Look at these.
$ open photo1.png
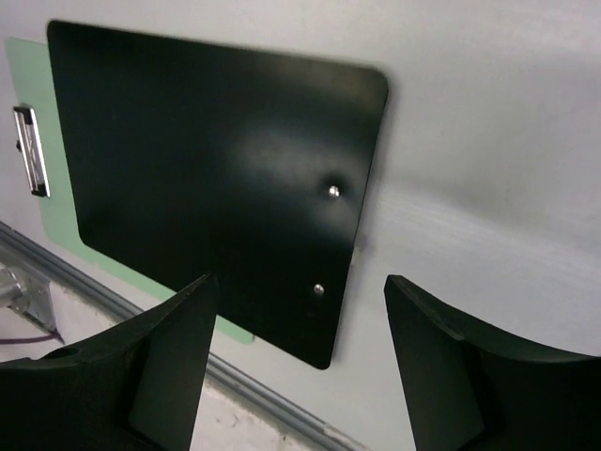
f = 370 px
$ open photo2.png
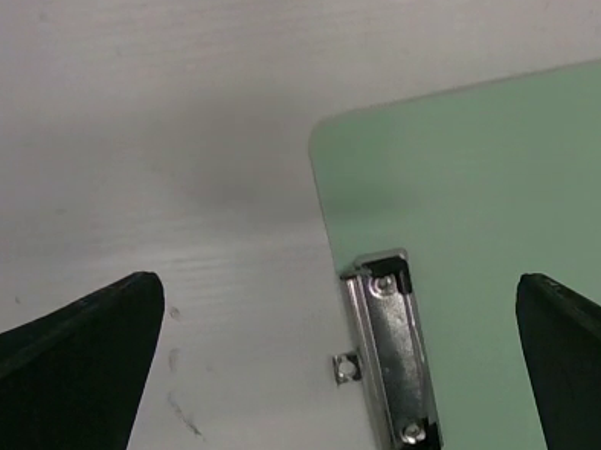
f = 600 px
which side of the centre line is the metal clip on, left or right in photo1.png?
Left.
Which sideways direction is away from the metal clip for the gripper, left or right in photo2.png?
Left.
